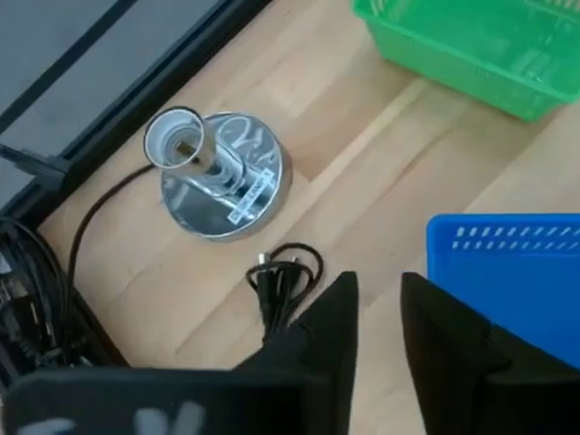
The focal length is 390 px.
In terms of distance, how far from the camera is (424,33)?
0.292 meters

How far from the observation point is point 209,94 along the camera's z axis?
0.325 meters

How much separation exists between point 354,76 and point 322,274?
0.154 meters

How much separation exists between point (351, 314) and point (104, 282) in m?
0.273

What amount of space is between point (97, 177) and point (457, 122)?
283 mm

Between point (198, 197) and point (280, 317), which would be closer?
point (280, 317)

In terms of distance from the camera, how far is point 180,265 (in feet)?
0.965

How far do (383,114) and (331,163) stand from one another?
0.054m

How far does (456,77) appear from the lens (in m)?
0.257

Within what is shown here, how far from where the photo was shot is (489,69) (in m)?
0.222

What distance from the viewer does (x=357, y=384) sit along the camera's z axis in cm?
24.4

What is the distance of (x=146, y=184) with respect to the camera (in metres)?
0.318

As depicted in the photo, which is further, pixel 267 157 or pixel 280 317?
pixel 267 157

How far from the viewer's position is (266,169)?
0.279 metres

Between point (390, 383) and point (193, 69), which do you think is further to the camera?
point (193, 69)

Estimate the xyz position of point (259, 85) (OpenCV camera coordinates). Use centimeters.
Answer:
(-2.4, -10.5, 31.7)

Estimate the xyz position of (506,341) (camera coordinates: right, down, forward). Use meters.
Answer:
(0.037, 0.021, 0.062)
